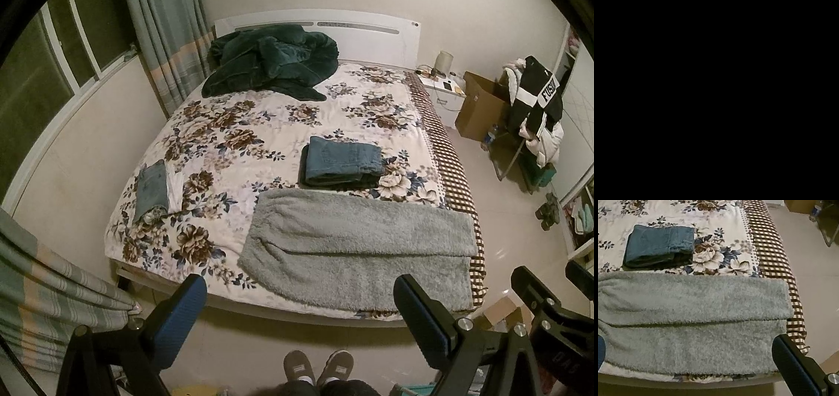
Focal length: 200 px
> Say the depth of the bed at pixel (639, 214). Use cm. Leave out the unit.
103.7
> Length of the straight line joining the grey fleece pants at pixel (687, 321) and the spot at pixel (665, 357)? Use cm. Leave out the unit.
16.1
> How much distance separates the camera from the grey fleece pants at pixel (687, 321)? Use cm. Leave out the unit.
74.9
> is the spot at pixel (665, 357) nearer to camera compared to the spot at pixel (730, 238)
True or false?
True.
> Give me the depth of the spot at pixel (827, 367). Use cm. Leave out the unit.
119.3
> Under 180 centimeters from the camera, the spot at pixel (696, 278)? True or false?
True.
